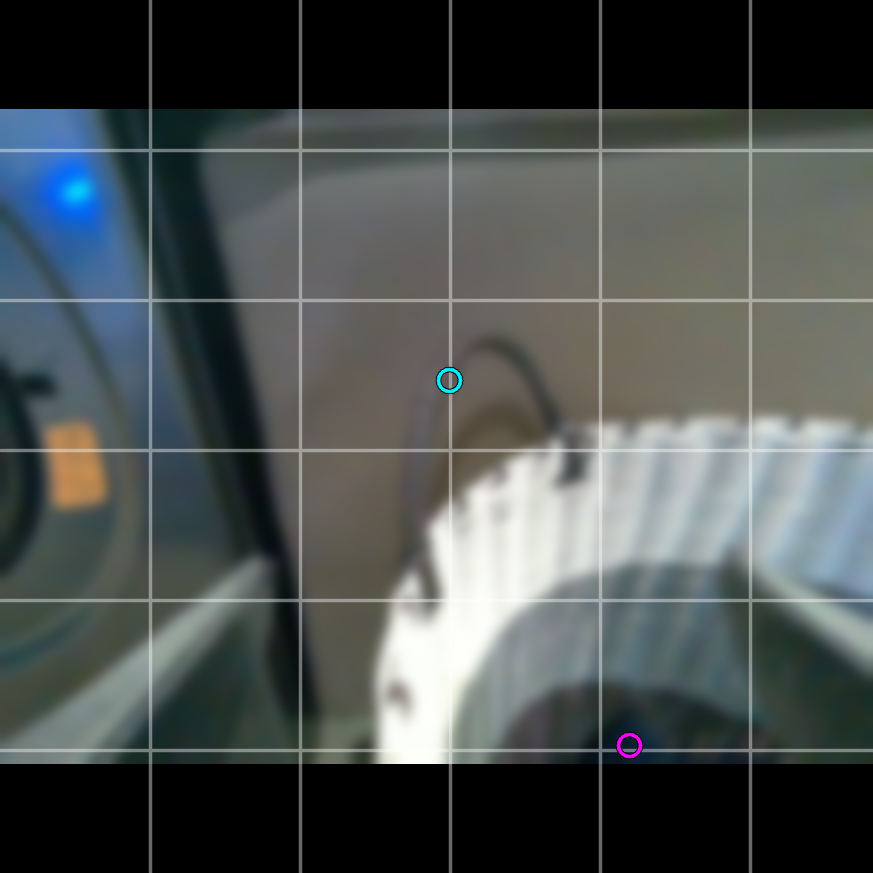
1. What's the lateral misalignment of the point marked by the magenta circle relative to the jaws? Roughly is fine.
0.15m right
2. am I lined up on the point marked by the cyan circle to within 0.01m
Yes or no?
No
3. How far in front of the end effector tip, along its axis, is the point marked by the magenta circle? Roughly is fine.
Approx. 0.18m
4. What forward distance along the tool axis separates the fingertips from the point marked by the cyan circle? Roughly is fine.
Approx. 0.15m
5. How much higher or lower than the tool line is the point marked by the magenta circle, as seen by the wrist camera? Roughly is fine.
0.37m down
